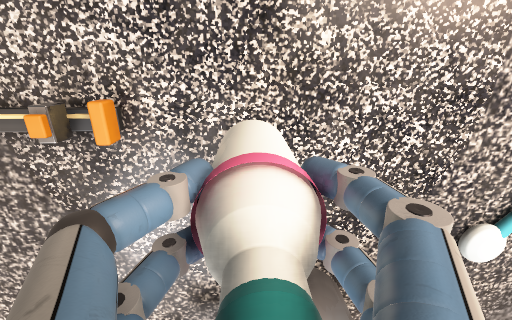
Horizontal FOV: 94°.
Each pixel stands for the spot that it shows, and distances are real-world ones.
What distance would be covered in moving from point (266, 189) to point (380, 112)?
0.796 feet

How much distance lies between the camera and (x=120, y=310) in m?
0.08

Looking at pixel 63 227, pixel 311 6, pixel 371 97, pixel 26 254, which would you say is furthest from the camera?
pixel 26 254

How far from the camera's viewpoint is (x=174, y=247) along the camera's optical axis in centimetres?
11.6

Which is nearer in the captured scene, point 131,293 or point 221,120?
point 131,293

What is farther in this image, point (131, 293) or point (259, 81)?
point (259, 81)

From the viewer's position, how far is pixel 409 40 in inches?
9.97

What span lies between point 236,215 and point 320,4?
0.796ft

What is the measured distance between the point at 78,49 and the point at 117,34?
4.4 cm

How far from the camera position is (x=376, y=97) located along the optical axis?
272 mm

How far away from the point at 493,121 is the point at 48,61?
19.74 inches

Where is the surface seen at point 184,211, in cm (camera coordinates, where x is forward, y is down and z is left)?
(10.2, 2.2, 3.0)

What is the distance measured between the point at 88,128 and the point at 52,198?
0.377 ft

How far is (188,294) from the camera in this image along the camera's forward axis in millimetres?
362

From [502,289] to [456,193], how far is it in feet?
0.71

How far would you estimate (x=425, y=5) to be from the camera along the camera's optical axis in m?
0.24

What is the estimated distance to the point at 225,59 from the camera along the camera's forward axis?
0.25 metres

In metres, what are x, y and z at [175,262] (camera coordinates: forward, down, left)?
(0.111, 0.048, 0.037)

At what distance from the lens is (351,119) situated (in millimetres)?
280

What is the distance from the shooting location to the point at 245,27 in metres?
0.24

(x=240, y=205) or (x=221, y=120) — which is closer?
(x=240, y=205)

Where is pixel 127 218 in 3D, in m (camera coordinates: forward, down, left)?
(0.080, 0.019, 0.043)

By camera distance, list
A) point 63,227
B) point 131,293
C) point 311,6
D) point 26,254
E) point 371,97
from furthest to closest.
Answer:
1. point 26,254
2. point 371,97
3. point 311,6
4. point 131,293
5. point 63,227
